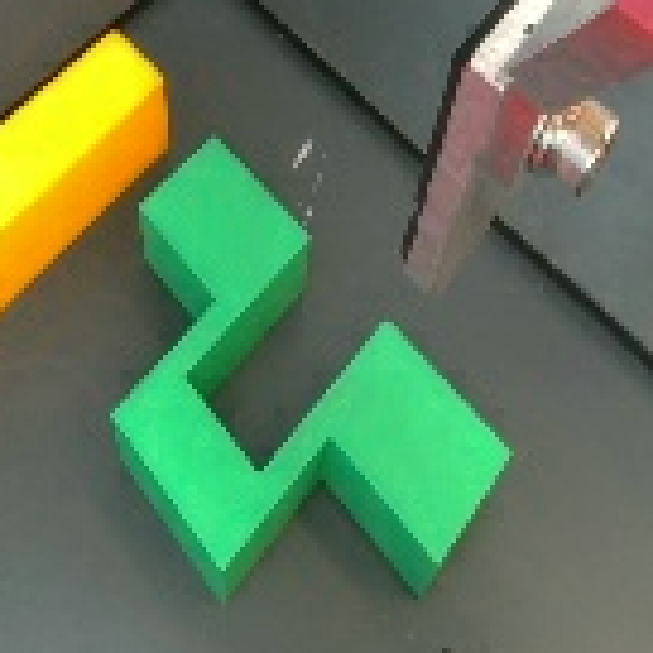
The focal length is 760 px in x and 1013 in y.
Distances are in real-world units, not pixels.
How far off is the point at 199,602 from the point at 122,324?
97 mm

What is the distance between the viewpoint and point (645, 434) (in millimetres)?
337

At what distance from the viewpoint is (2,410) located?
302mm

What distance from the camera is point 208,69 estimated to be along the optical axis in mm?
390

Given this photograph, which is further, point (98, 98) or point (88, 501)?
point (98, 98)

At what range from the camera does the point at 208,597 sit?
286 millimetres

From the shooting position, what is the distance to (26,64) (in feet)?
1.177

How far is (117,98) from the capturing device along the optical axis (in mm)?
327

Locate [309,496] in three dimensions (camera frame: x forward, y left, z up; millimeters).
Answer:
(307, 8, -50)

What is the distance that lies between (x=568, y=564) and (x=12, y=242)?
242mm

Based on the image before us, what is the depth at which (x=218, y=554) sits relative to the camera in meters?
0.262

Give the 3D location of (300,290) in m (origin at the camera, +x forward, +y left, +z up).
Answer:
(0.337, 0.012, 0.012)

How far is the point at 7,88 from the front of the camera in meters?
0.354

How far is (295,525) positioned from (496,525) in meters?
0.079

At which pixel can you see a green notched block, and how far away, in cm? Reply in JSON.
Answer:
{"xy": [228, 482], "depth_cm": 27.2}

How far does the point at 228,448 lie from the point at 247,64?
181 mm

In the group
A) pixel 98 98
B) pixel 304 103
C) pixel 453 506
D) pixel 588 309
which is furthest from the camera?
pixel 304 103

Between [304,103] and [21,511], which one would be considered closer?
[21,511]
